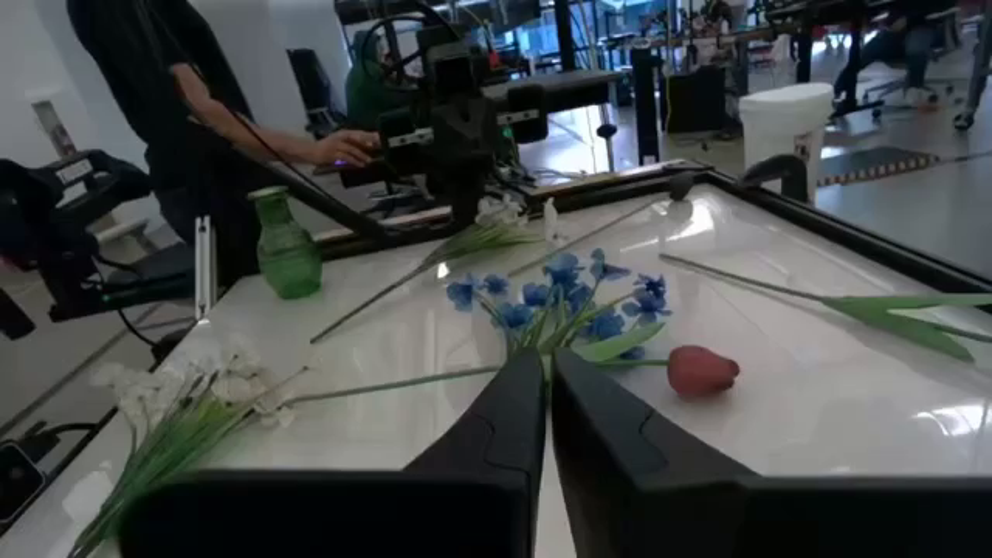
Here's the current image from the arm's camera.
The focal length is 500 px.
Pushing the blue blossom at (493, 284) away from the blue flower at (645, 307): left or right, camera view? Return JSON.
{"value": "left"}
If someone named the wrong side of the blue flower at (645, 307) for the blue blossom from the camera's view, which side would the error say: right or left? Return JSON.
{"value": "right"}
